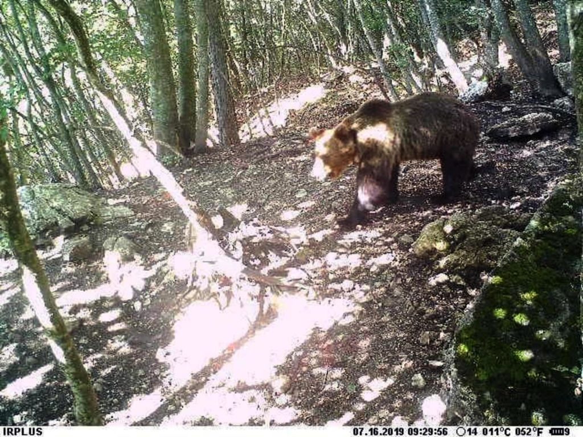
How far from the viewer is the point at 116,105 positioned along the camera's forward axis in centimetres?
492

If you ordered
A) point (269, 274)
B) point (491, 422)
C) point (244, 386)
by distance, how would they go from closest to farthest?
point (491, 422) → point (244, 386) → point (269, 274)

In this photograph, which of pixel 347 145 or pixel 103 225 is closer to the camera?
pixel 347 145

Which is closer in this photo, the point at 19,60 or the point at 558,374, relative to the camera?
the point at 558,374

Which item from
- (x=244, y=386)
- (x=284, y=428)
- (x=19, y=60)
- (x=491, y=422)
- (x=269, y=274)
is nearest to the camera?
(x=491, y=422)

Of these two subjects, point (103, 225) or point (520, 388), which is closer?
point (520, 388)

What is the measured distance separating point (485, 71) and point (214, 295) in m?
8.11

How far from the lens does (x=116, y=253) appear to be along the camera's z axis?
661 centimetres

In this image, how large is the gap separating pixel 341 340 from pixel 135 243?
3740mm

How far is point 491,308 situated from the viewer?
3.25 metres

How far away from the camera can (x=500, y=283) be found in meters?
3.39

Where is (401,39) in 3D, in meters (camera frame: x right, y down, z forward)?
(2.61, -4.26, 11.29)

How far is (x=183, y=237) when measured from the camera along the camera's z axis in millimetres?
6930

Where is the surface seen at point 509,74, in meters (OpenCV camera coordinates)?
(6.33, -4.18, 13.75)

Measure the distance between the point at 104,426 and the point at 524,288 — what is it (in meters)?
3.34

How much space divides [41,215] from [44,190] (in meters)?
0.56

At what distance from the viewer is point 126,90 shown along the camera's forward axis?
1711 centimetres

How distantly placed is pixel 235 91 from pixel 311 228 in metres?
8.86

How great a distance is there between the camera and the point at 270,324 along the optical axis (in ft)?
16.3

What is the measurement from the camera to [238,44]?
16125 mm

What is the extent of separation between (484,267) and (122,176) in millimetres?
11213

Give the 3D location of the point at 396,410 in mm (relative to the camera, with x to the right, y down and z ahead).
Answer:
(783, 1432, 3535)

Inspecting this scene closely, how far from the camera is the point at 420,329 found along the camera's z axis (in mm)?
4145
